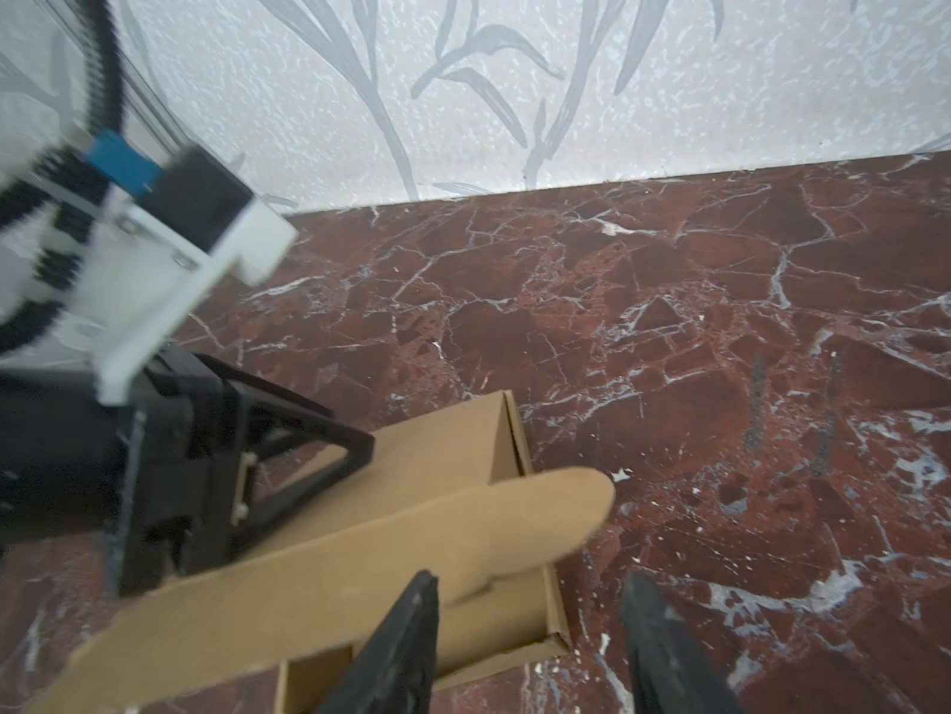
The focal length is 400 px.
1. distance left right from fingers to the cardboard box at (374, 522)?
Options: 2.2 inches right | 2.2 inches left
2.2 inches left
2. How much further along its pointing direction must the tool tip go to reach the level of the cardboard box at (374, 522)?
Options: 0.7 inches | 1.1 inches | 2.8 inches | 1.8 inches
1.8 inches
